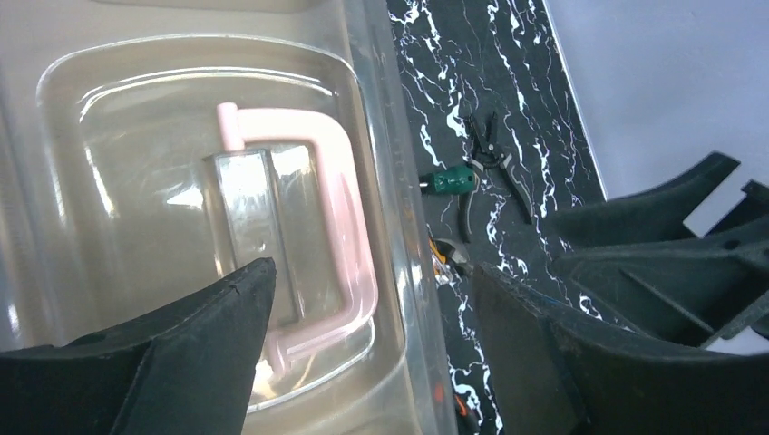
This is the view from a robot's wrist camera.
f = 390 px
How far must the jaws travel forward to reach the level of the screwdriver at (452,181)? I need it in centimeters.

The screwdriver at (452,181) is 24.6 centimeters ahead.

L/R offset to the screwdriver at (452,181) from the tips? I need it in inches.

Roughly 3.5 inches right.

